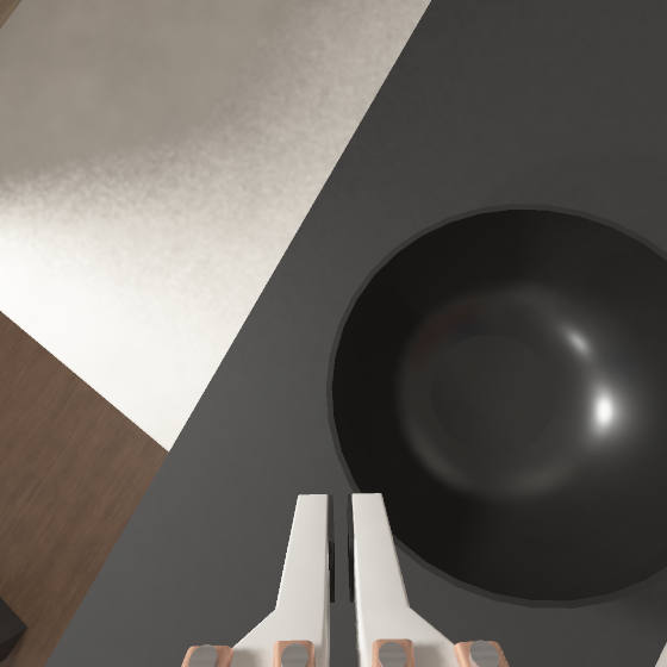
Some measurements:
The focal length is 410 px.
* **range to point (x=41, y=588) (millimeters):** 1178
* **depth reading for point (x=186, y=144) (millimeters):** 335
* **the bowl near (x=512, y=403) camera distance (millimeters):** 259
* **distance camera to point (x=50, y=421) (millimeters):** 1260
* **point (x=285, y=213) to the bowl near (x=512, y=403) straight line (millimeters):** 206
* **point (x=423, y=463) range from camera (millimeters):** 251
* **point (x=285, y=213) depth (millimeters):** 311
